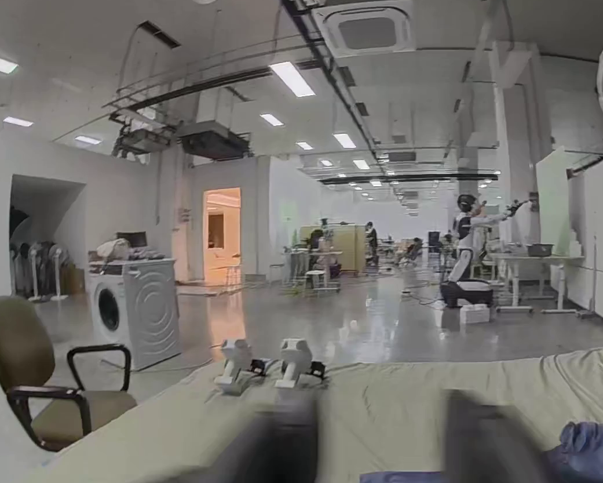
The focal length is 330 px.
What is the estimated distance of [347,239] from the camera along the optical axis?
24.853 feet

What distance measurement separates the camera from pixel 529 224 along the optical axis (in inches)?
192.00

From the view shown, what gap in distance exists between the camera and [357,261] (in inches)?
295.43

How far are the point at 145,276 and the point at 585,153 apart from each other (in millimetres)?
7738

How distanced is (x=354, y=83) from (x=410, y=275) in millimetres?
4911

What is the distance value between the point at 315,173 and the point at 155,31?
510.8cm

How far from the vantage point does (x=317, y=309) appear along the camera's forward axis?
15.615 feet

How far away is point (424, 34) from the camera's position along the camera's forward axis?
5.429 m

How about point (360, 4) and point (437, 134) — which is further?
point (437, 134)

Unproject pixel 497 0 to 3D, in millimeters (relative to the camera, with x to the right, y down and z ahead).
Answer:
(2420, -3413, 3159)

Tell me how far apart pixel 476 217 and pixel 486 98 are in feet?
13.408

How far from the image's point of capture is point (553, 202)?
3.517 m

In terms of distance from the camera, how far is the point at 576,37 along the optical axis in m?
3.977

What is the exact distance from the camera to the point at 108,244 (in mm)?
2507

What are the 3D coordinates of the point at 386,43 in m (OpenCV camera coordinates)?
(0.864, -2.324, 3.309)

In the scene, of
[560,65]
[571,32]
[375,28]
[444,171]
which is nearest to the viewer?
[375,28]

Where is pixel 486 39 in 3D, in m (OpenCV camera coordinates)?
(2.887, -3.502, 4.255)

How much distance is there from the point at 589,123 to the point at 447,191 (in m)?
3.769

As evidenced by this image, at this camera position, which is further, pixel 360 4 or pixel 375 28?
pixel 375 28

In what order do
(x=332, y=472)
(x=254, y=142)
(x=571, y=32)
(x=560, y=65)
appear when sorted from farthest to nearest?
(x=254, y=142)
(x=560, y=65)
(x=571, y=32)
(x=332, y=472)

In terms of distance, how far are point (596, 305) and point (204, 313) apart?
5226 mm

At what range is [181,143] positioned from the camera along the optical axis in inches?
280.87

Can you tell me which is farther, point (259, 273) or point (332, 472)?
point (259, 273)
